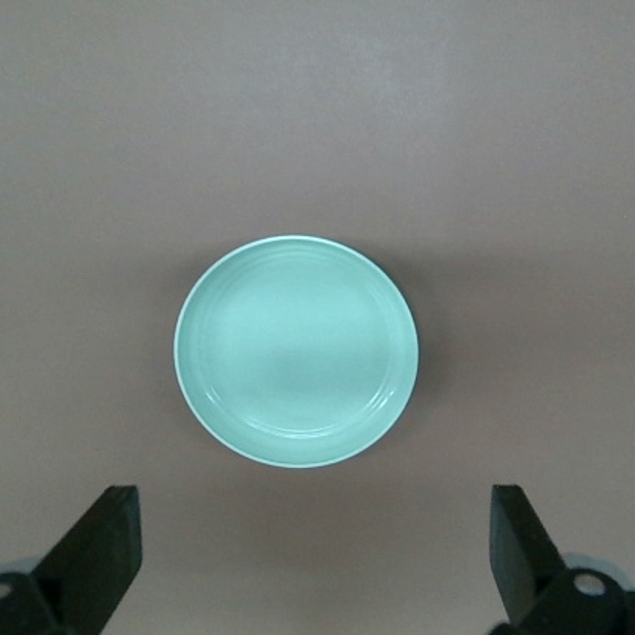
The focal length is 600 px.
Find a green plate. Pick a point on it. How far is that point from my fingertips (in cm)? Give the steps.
Where the fingertips would meet: at (317, 498), depth ≈ 16.4 cm
Green plate: at (296, 342), depth ≈ 49.7 cm
Forward = object depth − fingertip depth = 49.7 − 16.4 = 33.3 cm
Right of the fingertips ≈ -3.8 cm
Down from the fingertips ≈ -0.5 cm
Total distance = √(forward² + right² + down²) = √(33.3² + (-3.8)² + (-0.5)²) = 33.5 cm
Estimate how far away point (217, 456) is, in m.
0.52
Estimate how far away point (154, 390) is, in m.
0.51
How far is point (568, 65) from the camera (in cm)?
46.0
